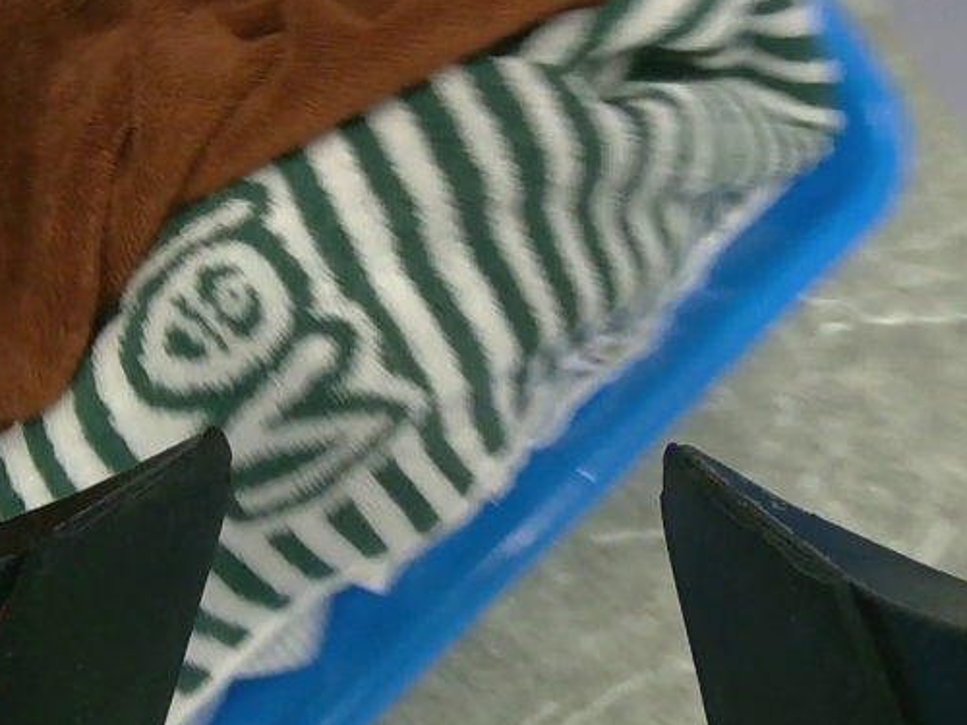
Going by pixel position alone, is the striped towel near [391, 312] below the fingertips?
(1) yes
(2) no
2
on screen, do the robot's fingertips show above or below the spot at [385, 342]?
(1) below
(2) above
1
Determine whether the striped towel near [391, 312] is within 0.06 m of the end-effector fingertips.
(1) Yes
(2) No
1
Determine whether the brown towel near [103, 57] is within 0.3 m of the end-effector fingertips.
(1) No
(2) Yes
2
